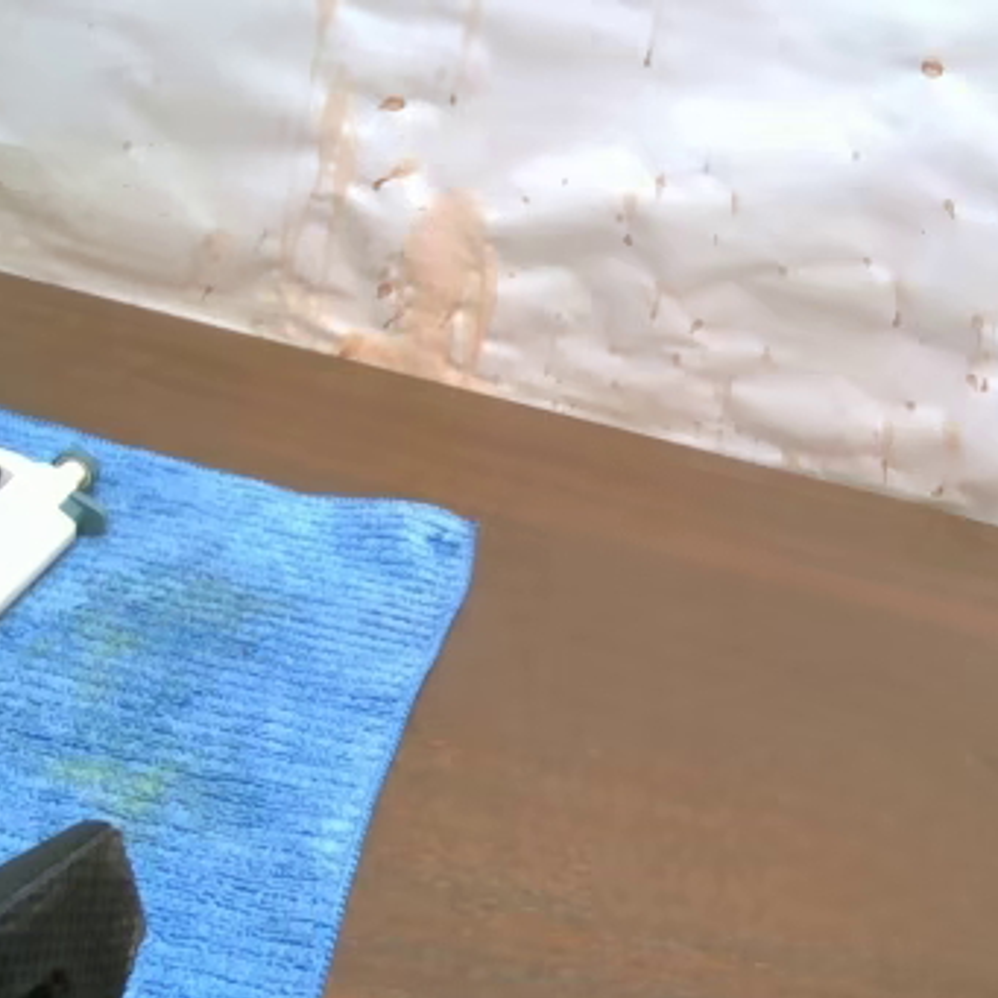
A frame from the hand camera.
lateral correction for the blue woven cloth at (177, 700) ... Left 0.151 m.
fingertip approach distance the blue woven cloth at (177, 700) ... 0.190 m.
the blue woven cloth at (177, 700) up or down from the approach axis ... Down.
